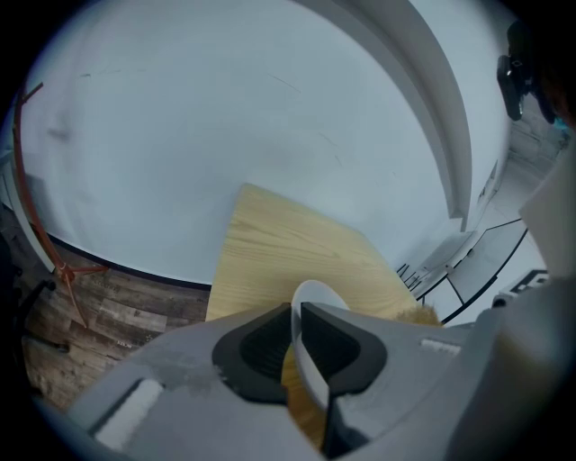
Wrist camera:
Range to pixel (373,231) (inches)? 25.9 inches
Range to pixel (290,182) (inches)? 16.7 inches
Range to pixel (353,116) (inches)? 12.6 inches
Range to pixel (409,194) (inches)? 22.0 inches
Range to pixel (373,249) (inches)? 19.5 inches
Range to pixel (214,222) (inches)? 17.6 inches
